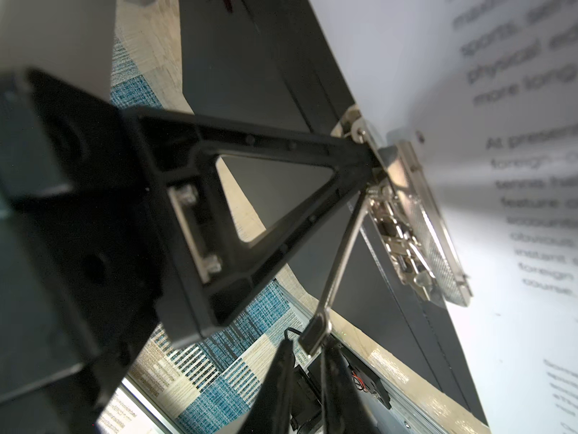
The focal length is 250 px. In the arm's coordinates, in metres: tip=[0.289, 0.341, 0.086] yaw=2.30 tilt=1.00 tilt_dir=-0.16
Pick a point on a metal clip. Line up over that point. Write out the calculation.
Metal clip: at (414, 232)
Where the gripper would land: (404, 253)
Gap right in the image ≈ -0.003 m
Gap up in the image ≈ 0.013 m
Image right, in the arm's axes = (cos(yaw), sin(yaw)) = (cos(2.30), sin(2.30)) = (-0.666, 0.746)
Image up, in the arm's axes = (-sin(yaw), cos(yaw)) = (-0.746, -0.666)
Move = gap right × image right + gap up × image up = -0.003 × (-0.666, 0.746) + 0.013 × (-0.746, -0.666) = (-0.008, -0.011) m
Goal = tip + move = (0.289, 0.341) + (-0.008, -0.011) = (0.281, 0.330) m
Length of the move = √((-0.008)² + (-0.011)²) = 0.014 m
Lined up before the move (within 0.02 m)? 0.014 < 0.02, so yes
